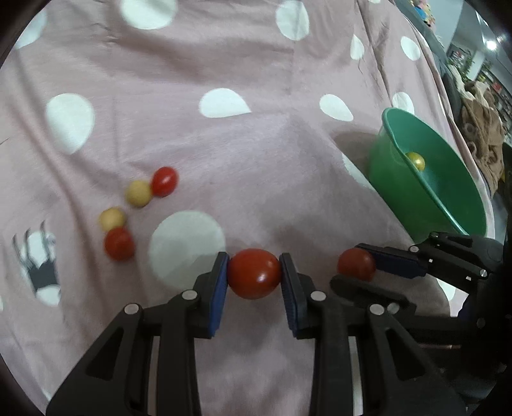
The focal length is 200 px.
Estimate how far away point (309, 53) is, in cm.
24.3
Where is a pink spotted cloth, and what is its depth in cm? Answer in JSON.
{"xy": [264, 101], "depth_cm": 25.7}
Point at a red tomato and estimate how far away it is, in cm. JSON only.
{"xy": [253, 269], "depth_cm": 10.2}
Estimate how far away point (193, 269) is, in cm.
14.8
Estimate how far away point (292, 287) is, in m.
0.085
